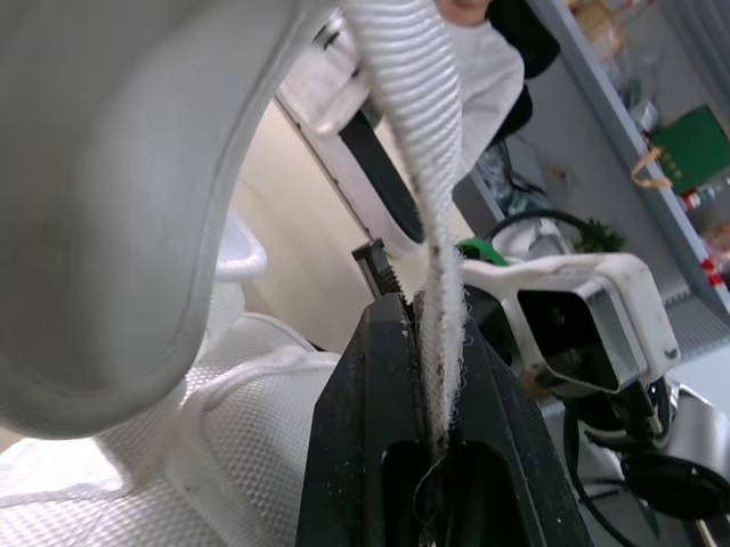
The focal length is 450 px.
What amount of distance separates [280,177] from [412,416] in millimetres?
248

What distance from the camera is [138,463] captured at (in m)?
0.084

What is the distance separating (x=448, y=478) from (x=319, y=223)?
0.833 feet

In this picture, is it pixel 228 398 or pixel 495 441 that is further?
pixel 228 398

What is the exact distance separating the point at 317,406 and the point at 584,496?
1.151ft

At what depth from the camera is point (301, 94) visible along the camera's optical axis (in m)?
0.328

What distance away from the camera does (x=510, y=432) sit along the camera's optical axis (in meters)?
0.059

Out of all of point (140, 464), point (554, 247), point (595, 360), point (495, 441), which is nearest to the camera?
point (495, 441)

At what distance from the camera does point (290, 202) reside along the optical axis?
0.282 meters

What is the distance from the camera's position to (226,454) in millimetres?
87

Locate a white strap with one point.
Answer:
(424,172)

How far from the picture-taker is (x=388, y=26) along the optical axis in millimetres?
61

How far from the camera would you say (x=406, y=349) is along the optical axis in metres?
0.069

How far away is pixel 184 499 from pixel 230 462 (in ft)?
0.034

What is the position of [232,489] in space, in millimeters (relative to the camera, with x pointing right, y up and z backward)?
(-25, -40, -84)

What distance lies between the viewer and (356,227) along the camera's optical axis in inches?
13.76

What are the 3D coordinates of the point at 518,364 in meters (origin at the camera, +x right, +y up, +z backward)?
(0.072, -0.043, -0.212)

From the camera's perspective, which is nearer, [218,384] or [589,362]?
[218,384]
